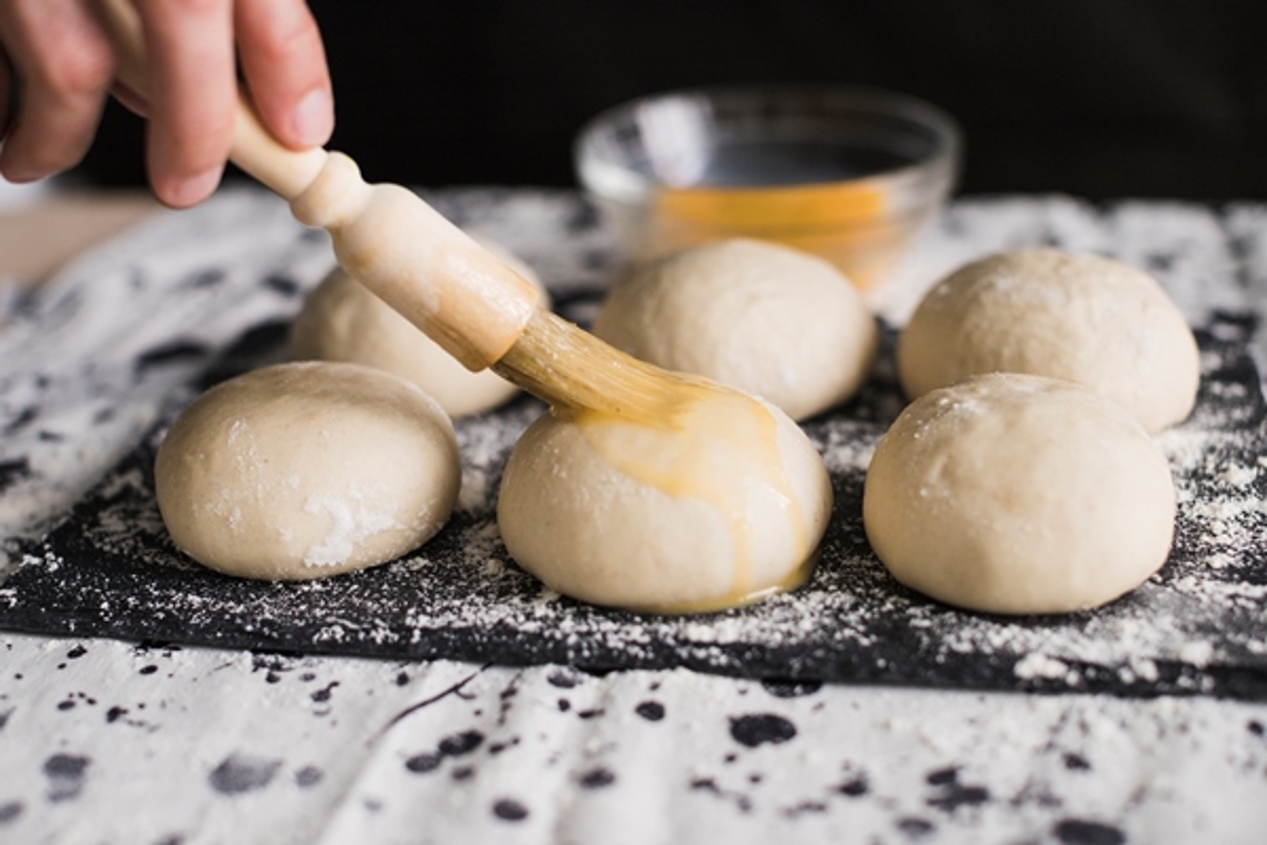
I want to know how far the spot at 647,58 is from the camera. 74.3 cm
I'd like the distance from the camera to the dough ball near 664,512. 41.0 cm
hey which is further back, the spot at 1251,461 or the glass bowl the glass bowl
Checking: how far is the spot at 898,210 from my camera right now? 56.8 cm
